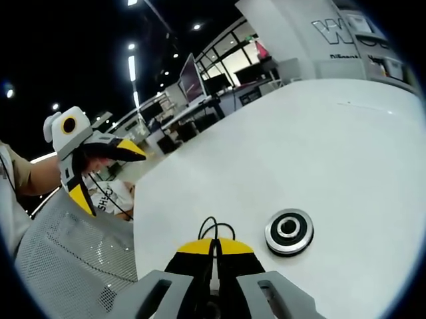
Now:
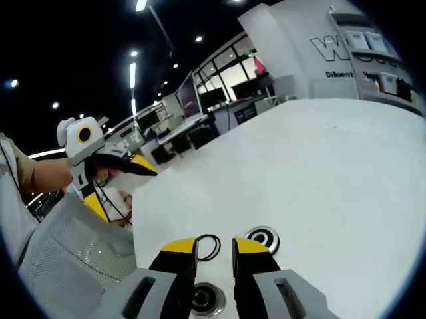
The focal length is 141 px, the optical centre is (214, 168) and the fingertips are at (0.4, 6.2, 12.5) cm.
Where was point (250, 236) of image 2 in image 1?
[276, 223]
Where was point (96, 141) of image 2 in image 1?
[83, 131]
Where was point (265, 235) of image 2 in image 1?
[296, 222]
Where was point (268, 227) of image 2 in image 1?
[299, 211]
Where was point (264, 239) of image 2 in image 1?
[296, 227]
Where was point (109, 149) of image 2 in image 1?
[96, 138]
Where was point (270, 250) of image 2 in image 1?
[305, 243]
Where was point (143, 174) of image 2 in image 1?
[133, 159]
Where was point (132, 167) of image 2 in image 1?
[120, 152]
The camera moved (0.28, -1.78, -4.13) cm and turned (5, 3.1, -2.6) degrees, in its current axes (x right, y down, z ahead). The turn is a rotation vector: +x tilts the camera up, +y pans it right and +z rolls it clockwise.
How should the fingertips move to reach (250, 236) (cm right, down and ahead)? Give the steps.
In image 1: (276, 223)
Lens distortion: too large to triangulate
Depth: about 14.6 cm
Right of the camera: about 4.2 cm
Down from the camera: about 7.9 cm
Offset = (right, down, depth) - fingertips = (4.2, 7.9, 14.6) - (0.4, 6.2, 12.5) = (3.8, 1.7, 2.1) cm
Between the fingers? no
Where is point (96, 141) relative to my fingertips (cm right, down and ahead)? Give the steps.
In image 1: (83, 131)
Lens distortion: too large to triangulate
Depth: about 17.5 cm
Right of the camera: about -20.1 cm
Down from the camera: about -4.7 cm
Offset = (right, down, depth) - fingertips = (-20.1, -4.7, 17.5) - (0.4, 6.2, 12.5) = (-20.5, -10.9, 5.0) cm
Between the fingers? no
